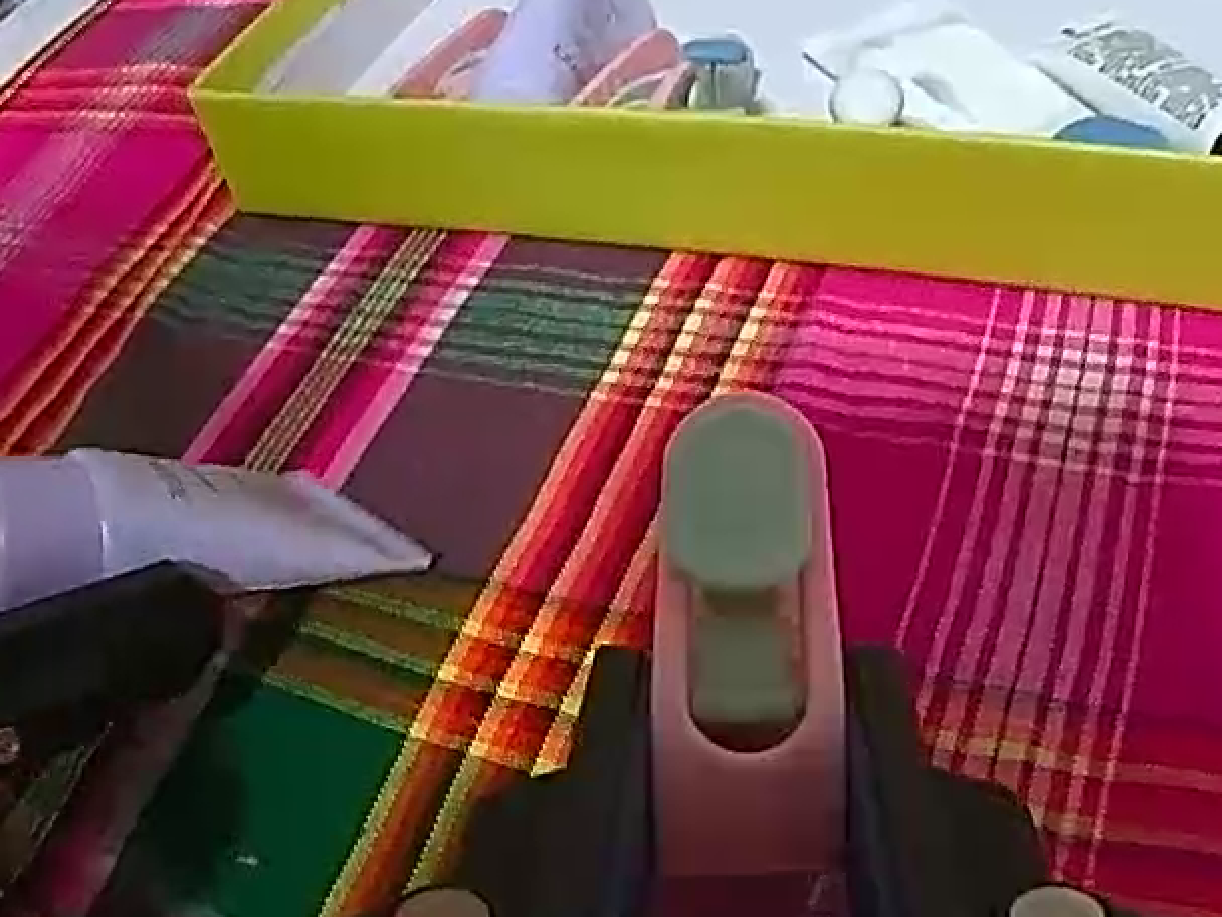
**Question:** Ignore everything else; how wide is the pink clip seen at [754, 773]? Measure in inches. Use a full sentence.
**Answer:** The breadth of the pink clip seen at [754, 773] is about 0.7 in.

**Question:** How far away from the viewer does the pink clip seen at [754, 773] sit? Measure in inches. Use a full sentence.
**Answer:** From the viewpoint of this photo, the pink clip seen at [754, 773] is 4.2 in away.

